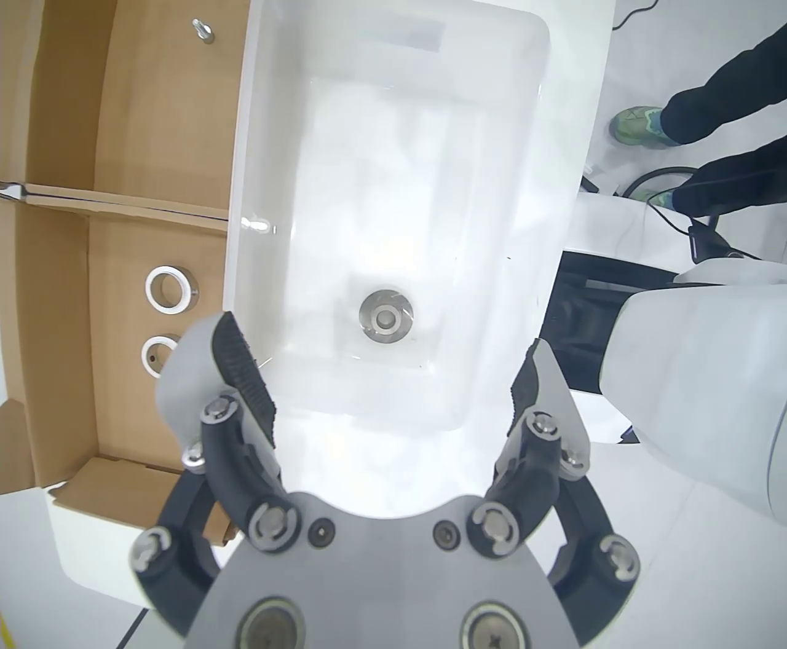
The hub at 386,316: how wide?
It's about 5.5 cm across.
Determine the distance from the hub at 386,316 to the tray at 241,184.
Roughly 16.4 cm in a straight line.
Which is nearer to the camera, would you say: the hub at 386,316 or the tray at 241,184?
The tray, it seems.
